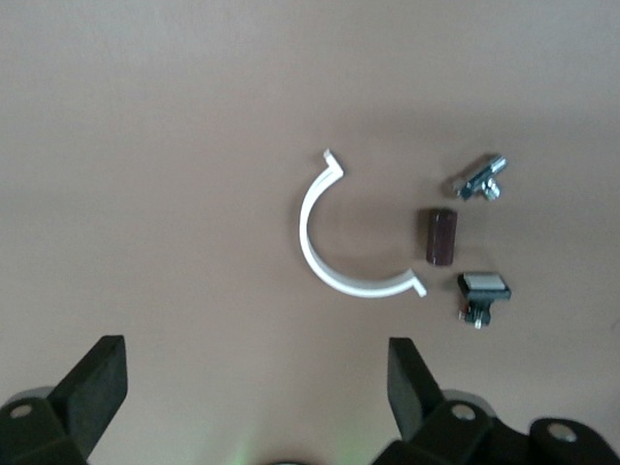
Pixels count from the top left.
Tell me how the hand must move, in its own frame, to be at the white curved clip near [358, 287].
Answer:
right: 9.7 centimetres; down: 7.9 centimetres; forward: 35.5 centimetres
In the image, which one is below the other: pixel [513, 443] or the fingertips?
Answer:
pixel [513, 443]
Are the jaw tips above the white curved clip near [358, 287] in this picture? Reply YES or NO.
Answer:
NO
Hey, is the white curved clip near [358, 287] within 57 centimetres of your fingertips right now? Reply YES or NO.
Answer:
YES
